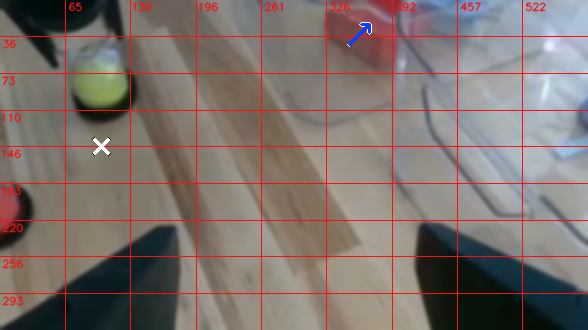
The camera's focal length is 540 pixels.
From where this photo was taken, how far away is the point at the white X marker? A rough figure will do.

The distance from the camera to the point at the white X marker is 35 cm.

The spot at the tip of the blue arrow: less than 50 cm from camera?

Yes.

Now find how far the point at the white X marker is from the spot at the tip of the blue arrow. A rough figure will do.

A straight line from the spot at the tip of the blue arrow to the point at the white X marker would be 20 cm long.

